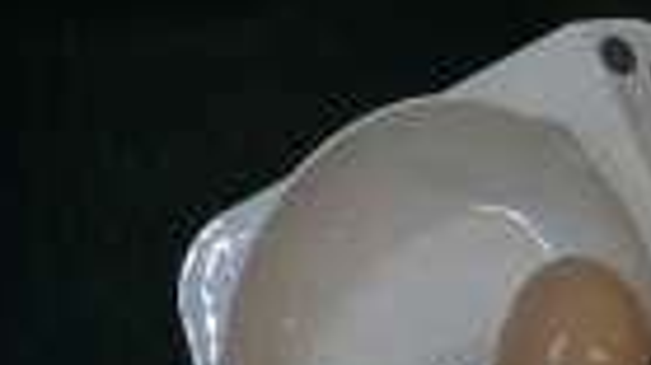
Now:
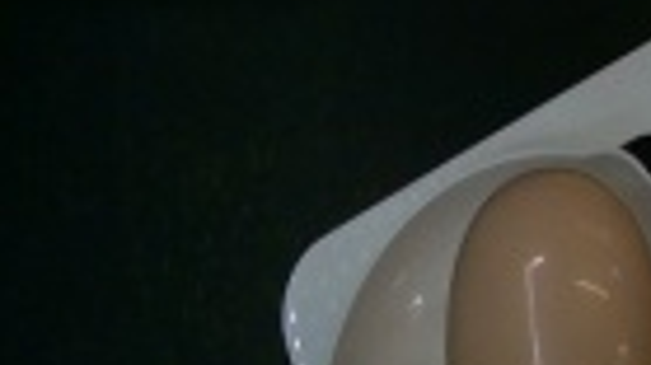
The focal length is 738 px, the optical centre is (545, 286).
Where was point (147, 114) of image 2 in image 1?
[58, 115]
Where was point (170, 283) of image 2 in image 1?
[71, 272]
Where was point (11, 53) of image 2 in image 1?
out of view
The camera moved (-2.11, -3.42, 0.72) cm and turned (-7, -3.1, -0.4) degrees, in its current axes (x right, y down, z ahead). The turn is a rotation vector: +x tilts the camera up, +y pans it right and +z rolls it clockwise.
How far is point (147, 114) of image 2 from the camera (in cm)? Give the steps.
Same point in image 1: (58, 115)
Lens distortion: small, but non-square pixels can throw off triangulation
Depth by eye ≈ 25.5 cm
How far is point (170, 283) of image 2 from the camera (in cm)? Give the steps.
Same point in image 1: (71, 272)
Lens distortion: small
With the camera's turn undone = (71, 272) rotated by (7, 3.1, 0.4) degrees = (122, 180)
Shift in y = 180 - 283 = -103 px
Pixels from centre = 180 - 286 = -106 px
Depth = (focal length × move down - pixels from centre × move ahead) / shift = (738 × (-3.42) - (-106) × 0.72) / (-103) = (-2523.96 - (-76.32)) / (-103) = -2447.64 / (-103) = 23.8 cm
